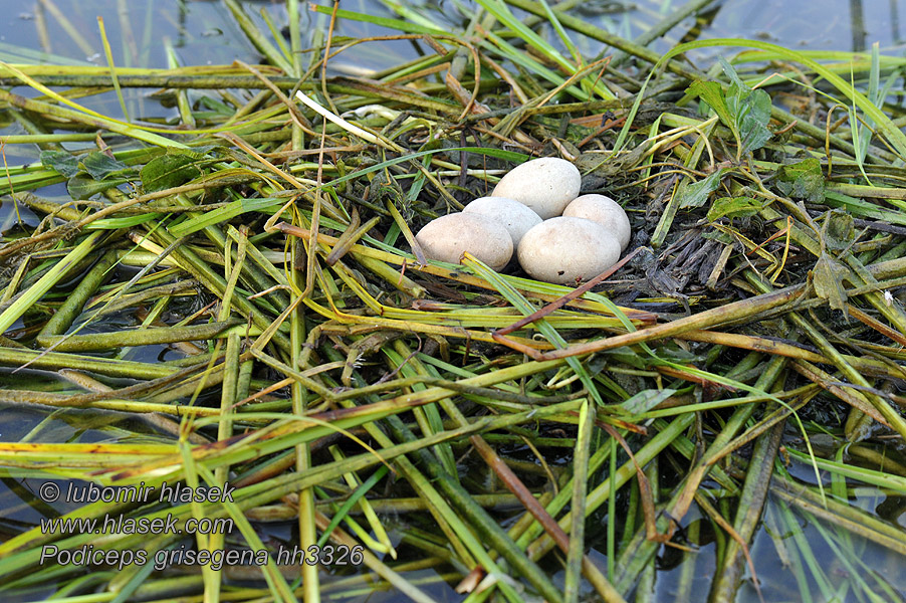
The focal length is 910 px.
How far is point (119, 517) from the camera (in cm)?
34.9
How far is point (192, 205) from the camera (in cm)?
45.6
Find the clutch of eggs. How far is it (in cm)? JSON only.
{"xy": [534, 225], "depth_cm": 46.0}
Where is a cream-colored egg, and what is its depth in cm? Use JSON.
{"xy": [568, 250], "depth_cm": 43.1}
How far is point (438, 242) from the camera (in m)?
0.432
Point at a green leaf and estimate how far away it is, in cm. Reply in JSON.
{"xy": [737, 109], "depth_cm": 46.4}
